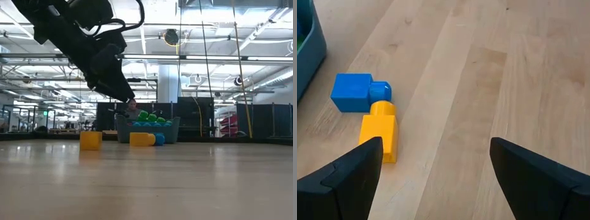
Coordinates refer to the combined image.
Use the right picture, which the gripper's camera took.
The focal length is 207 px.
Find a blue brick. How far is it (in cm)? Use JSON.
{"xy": [353, 92], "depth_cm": 21.2}
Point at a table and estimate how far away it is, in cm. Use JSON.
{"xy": [430, 169], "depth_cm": 20.1}
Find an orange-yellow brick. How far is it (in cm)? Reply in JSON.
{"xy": [380, 129], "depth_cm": 19.1}
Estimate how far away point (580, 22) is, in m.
0.29
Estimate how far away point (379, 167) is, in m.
0.10
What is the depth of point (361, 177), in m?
0.08
